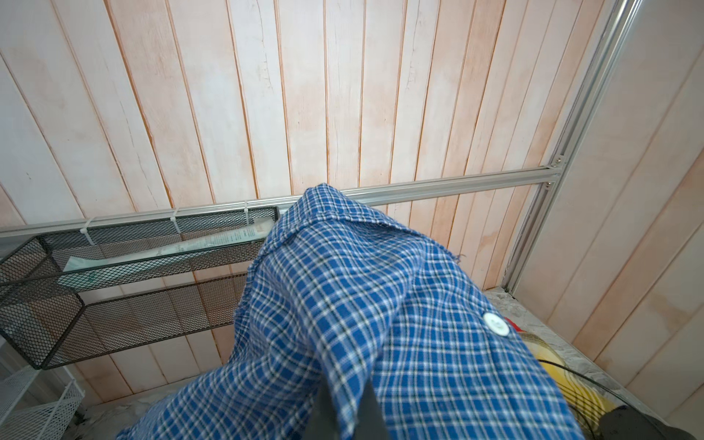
Checking: how far is the surface at [88, 247] from my camera right now? Measure in cm. Return JSON.
=> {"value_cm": 36.2}
what depth is the surface at [612, 364] at
Measure in cm. Return JSON.
=> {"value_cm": 61.3}
I need to know: is the surface at [191, 105] over 79 centimetres from the camera? Return JSON.
=> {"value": false}
Assess if the surface at [592, 121] is at a larger distance from the camera than the surface at [105, 171]. Return JSON.
=> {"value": true}
Could you estimate how far the surface at [102, 52] is from the camera? Measure in cm. Return JSON.
=> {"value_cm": 31.4}
More than 60 centimetres between the camera and the surface at [257, 127]? Return JSON.
=> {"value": false}
